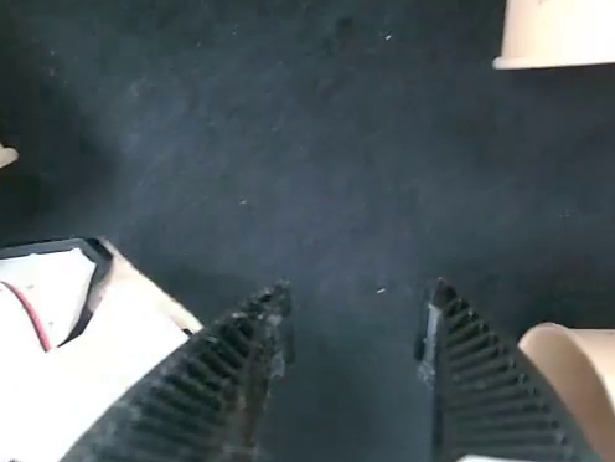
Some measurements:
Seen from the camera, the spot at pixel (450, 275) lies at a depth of 9 in.
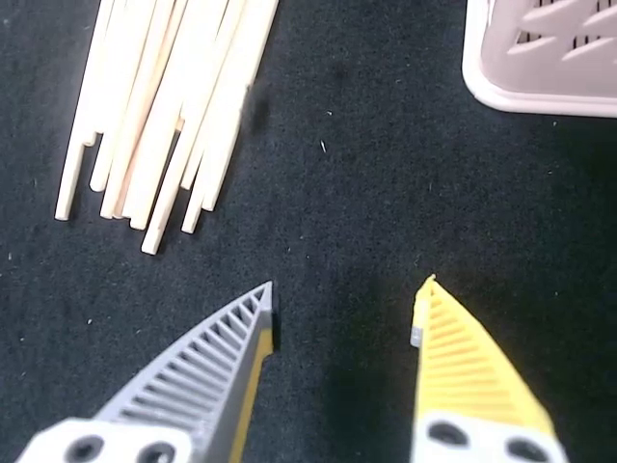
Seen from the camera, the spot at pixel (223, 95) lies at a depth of 7 in.
